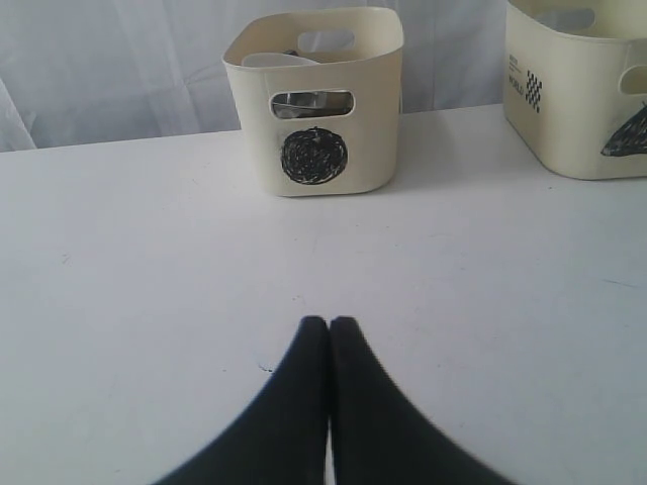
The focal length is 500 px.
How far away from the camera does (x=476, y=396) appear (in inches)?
11.88

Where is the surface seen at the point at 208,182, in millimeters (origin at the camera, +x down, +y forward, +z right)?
(-44, 587, -133)

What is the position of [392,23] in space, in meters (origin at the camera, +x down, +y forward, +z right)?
(-0.235, 0.600, 0.085)

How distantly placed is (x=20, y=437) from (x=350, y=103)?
362mm

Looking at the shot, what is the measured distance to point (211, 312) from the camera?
39.0 centimetres

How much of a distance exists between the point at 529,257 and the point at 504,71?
1.002 feet

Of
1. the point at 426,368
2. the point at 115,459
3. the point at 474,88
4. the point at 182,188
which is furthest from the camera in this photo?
the point at 474,88

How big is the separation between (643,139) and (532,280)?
0.625 feet

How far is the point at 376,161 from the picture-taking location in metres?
0.51

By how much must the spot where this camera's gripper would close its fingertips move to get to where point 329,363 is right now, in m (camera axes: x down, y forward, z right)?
(-0.005, -0.027, 0.000)

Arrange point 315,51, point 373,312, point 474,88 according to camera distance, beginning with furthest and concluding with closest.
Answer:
point 474,88 → point 315,51 → point 373,312

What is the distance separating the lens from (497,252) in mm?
422

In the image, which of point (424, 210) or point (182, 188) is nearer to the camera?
point (424, 210)

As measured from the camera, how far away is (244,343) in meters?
0.36

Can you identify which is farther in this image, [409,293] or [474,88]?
[474,88]

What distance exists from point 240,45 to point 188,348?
336 millimetres

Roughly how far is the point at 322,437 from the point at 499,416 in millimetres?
249

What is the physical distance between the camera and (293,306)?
386mm

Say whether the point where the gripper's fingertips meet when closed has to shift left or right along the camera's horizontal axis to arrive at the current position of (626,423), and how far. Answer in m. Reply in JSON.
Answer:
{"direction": "right", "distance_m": 0.167}

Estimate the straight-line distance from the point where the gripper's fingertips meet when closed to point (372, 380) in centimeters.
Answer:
3.4

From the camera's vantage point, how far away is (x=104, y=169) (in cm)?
64.7

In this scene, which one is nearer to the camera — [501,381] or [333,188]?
[501,381]

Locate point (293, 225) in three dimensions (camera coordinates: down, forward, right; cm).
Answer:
(0.6, 48.8, -2.7)

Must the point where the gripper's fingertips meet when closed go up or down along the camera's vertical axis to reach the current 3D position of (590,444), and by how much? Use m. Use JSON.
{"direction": "down", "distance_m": 0.088}

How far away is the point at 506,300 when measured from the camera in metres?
0.37

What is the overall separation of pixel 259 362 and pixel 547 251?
25.3cm

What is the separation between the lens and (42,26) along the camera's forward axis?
0.71 meters
